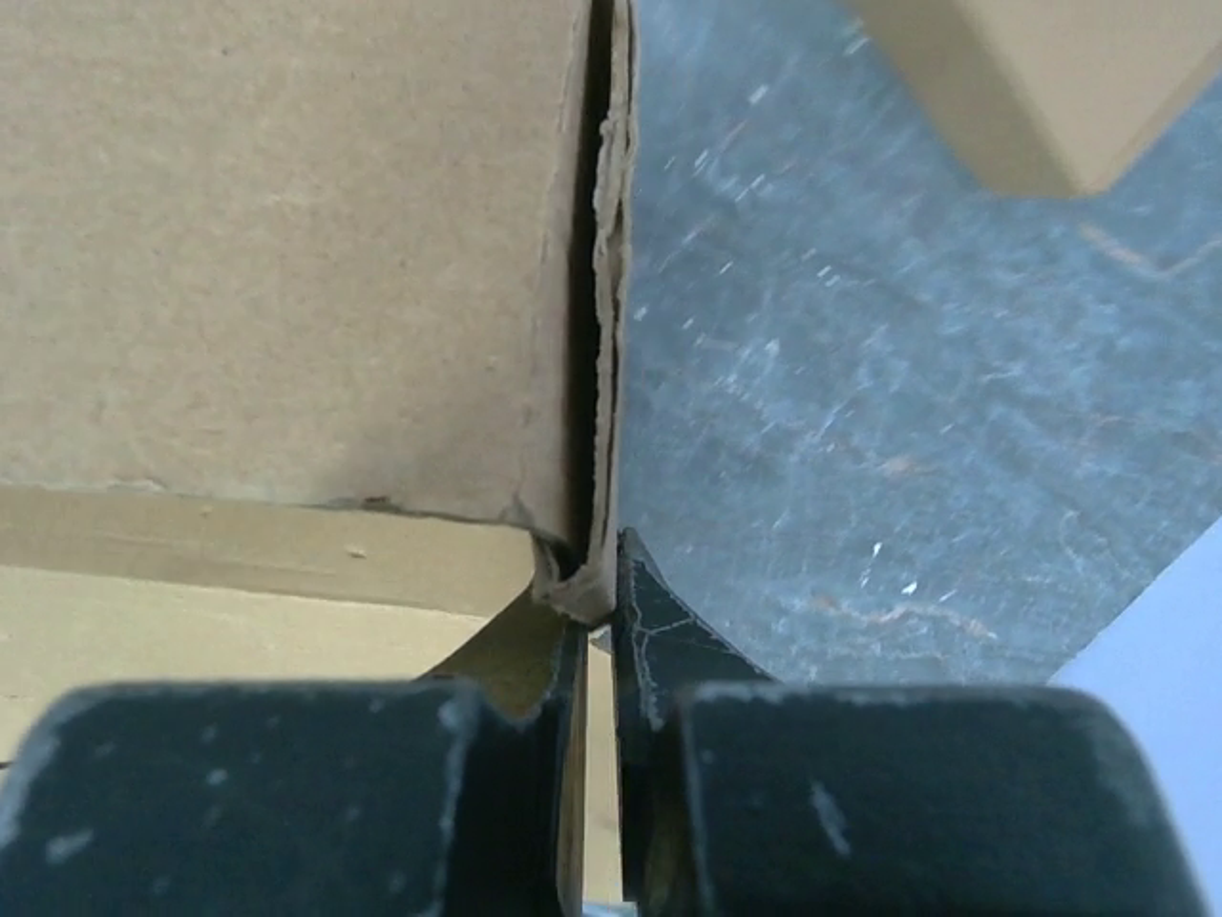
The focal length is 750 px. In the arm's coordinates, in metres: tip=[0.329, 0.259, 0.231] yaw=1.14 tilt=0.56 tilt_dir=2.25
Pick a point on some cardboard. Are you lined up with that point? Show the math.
Cardboard: at (1051, 94)
Going straight down, the gripper lands at: (474, 320)
Gap right in the image ≈ 0.237 m
Gap up in the image ≈ 0.097 m
Image right, in the arm's axes = (cos(yaw), sin(yaw)) = (cos(1.14), sin(1.14)) = (0.418, 0.909)
Image up, in the arm's axes = (-sin(yaw), cos(yaw)) = (-0.909, 0.418)
Move = gap right * image right + gap up * image up = 0.237 * (0.418, 0.909) + 0.097 * (-0.909, 0.418) = (0.011, 0.256) m
Target = tip + move = (0.329, 0.259) + (0.011, 0.256) = (0.340, 0.515) m
Length of the move = sqrt(0.011^2 + 0.256^2) = 0.256 m
Lined up (within 0.02 m)? 0.256 >= 0.02, so no
